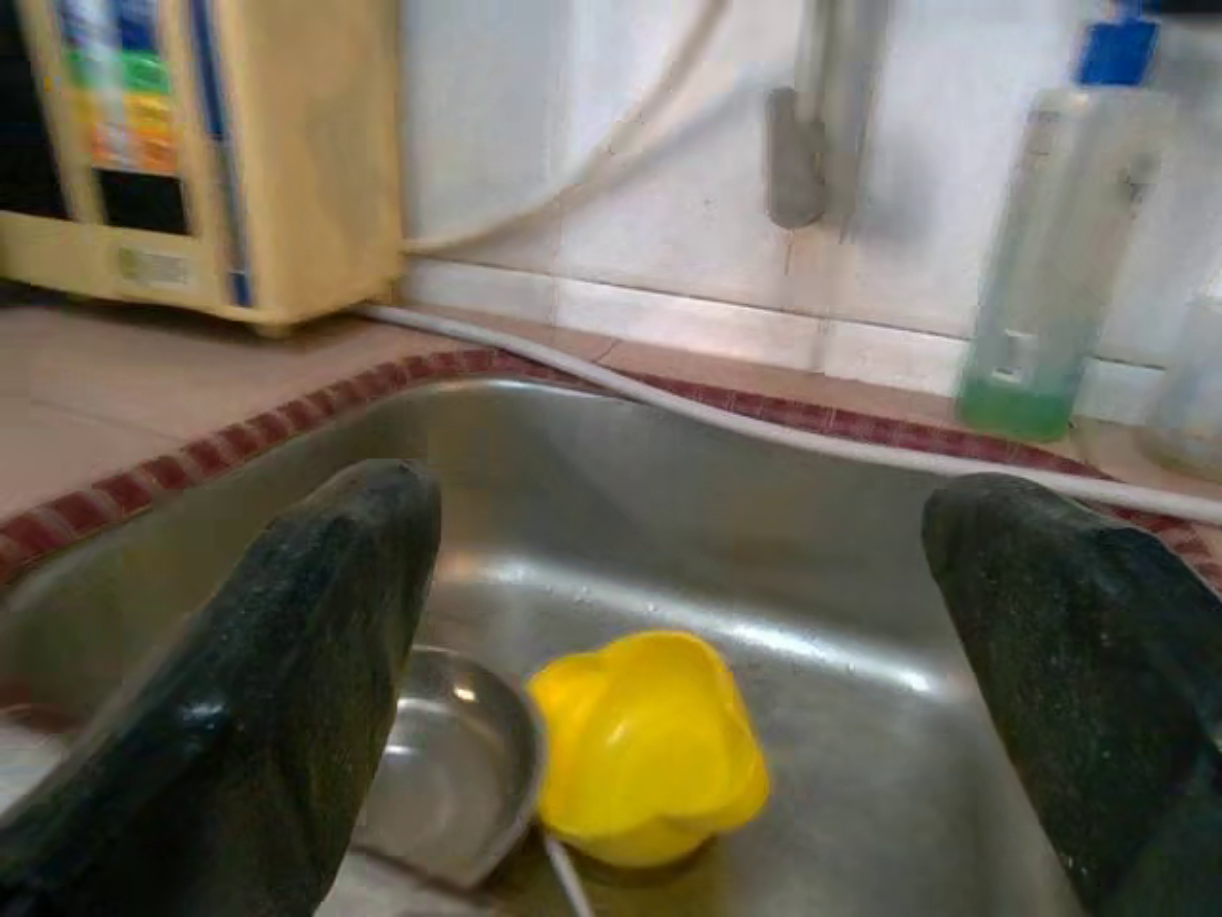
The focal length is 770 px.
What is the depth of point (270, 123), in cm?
40.6
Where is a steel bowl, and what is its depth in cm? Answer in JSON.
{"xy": [451, 763], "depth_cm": 38.7}
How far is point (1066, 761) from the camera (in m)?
0.072
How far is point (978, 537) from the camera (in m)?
0.089
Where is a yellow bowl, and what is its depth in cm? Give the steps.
Pixel: (648, 742)
Edge pixels: (605, 646), (676, 860)
Size in the image = sqrt((676 - 605)^2 + (860 - 646)^2) = 225 px
Actual size ≈ 10.9 cm
Distance = focal length * actual size / size in the image = 770 * 10.9 / 225 = 37.3 cm
